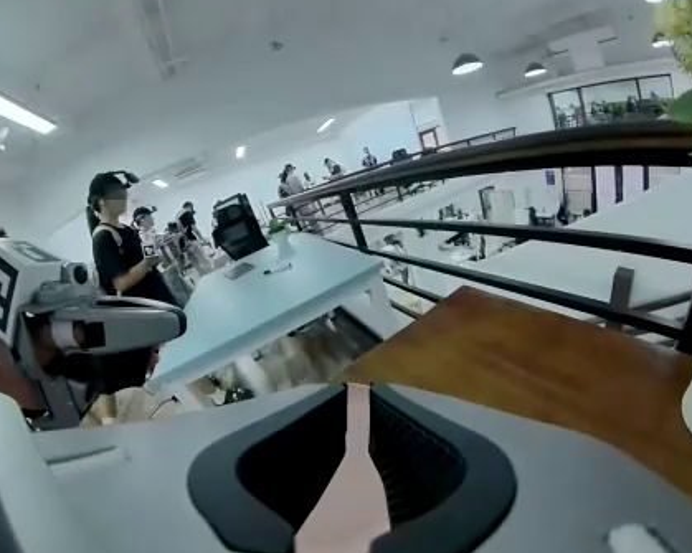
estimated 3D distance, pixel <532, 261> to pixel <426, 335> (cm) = 199.1
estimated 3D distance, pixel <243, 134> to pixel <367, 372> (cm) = 401.4
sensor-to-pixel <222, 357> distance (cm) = 66.6
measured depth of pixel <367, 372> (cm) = 42.6
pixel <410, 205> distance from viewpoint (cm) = 480.6
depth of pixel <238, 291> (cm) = 105.0
